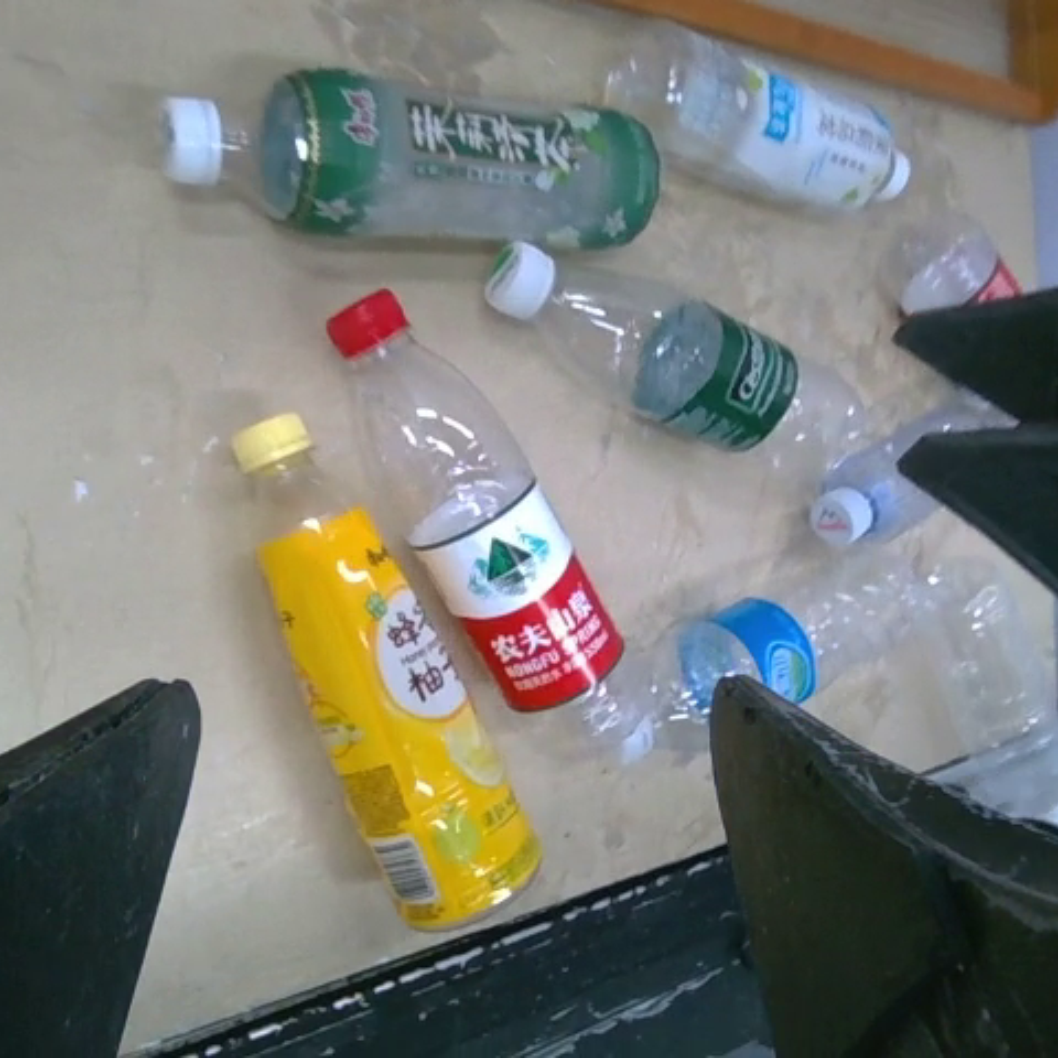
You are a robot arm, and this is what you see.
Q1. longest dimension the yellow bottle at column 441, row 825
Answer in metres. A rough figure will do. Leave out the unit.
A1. 0.21

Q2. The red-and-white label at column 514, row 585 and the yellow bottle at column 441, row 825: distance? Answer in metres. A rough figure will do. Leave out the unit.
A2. 0.10

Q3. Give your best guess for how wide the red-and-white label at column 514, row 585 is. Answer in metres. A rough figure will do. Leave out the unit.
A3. 0.06

